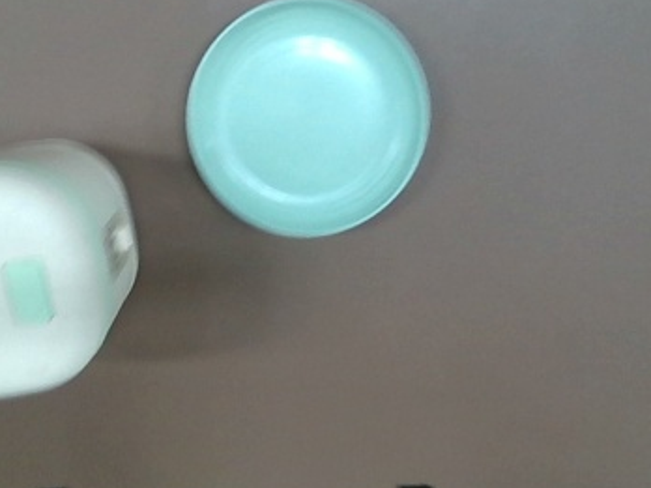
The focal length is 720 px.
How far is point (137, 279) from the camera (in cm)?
66.5
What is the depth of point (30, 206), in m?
0.468
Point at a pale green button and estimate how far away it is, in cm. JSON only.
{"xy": [25, 279], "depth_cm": 47.4}
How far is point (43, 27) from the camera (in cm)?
60.3
